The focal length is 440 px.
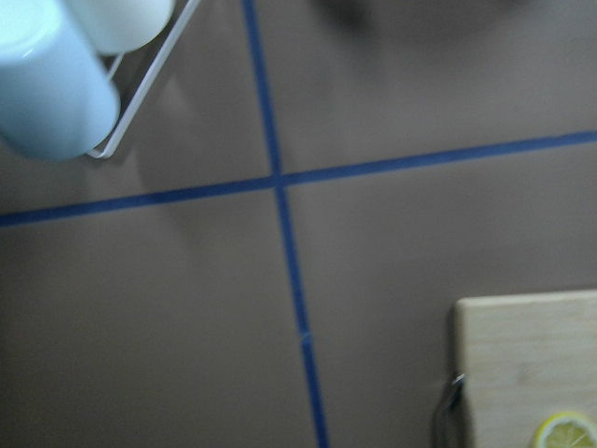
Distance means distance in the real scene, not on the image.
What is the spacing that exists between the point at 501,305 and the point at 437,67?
0.202 metres

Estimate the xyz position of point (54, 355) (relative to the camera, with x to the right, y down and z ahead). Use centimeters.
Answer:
(-20.5, 11.1, 36.5)

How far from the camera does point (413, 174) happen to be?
361mm

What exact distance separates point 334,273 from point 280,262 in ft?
0.150

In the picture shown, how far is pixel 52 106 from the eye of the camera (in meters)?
0.228

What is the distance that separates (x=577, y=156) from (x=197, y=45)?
1.069 feet

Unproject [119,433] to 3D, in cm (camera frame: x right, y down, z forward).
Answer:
(-15.4, 18.0, 37.2)

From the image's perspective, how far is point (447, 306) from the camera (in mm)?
371

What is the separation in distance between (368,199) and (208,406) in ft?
0.732

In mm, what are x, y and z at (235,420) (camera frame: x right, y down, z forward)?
(-54, 169, 374)

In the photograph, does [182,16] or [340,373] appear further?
[340,373]

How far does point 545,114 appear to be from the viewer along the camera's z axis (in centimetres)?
36.0

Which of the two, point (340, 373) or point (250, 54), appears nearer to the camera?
point (250, 54)

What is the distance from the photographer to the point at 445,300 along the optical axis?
370 mm

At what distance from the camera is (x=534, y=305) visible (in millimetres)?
358

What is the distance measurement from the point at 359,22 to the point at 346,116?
0.075 meters

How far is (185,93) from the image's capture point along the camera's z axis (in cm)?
35.1

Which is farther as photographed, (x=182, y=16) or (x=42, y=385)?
(x=42, y=385)

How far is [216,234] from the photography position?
0.361 m

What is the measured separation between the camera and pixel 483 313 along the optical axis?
14.09 inches

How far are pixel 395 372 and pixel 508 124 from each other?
229mm
